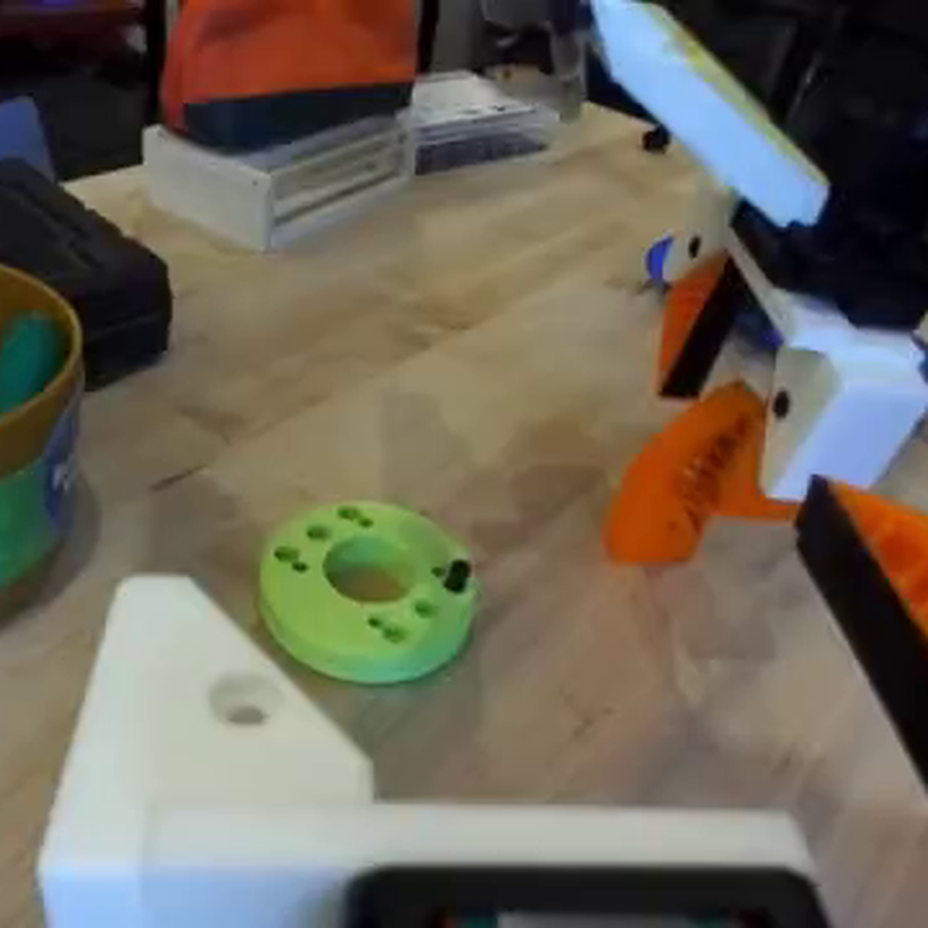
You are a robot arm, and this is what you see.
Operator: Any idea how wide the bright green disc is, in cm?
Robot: 8.6
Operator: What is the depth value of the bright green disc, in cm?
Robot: 39.7
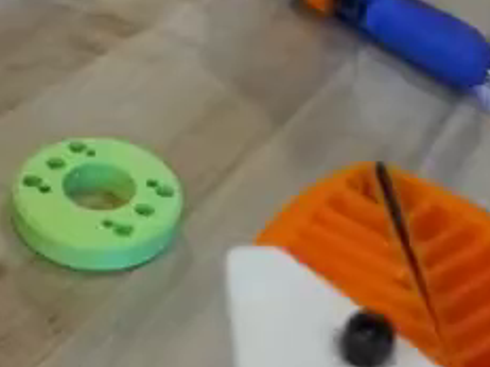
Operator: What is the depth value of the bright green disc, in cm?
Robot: 42.3
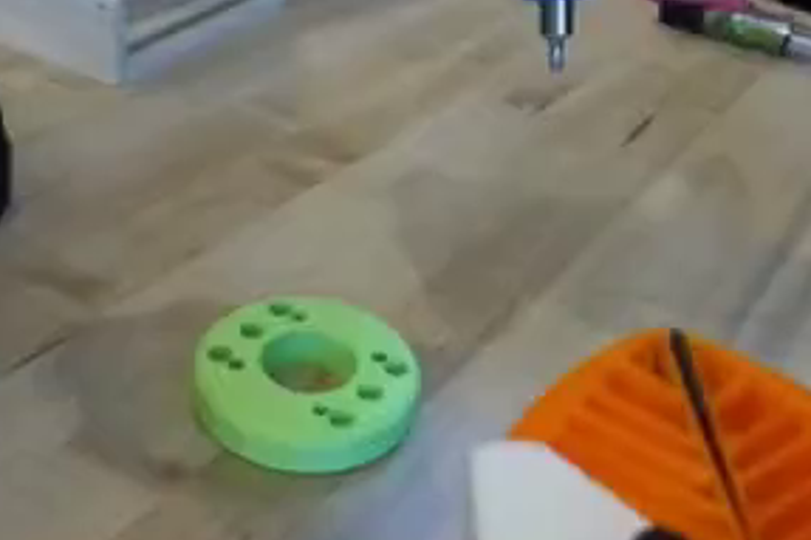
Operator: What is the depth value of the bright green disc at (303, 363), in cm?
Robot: 42.1
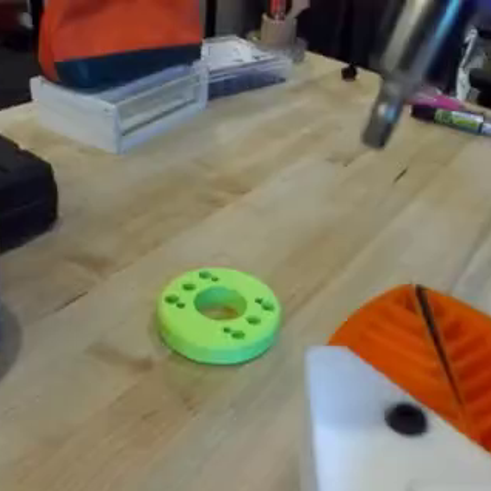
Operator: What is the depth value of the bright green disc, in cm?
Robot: 42.3
